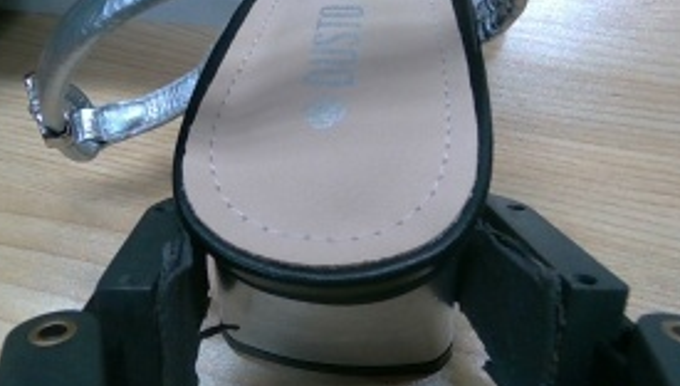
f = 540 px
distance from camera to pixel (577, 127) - 15.4 centimeters
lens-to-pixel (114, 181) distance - 15.3 centimeters
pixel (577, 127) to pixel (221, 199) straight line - 11.5 centimeters
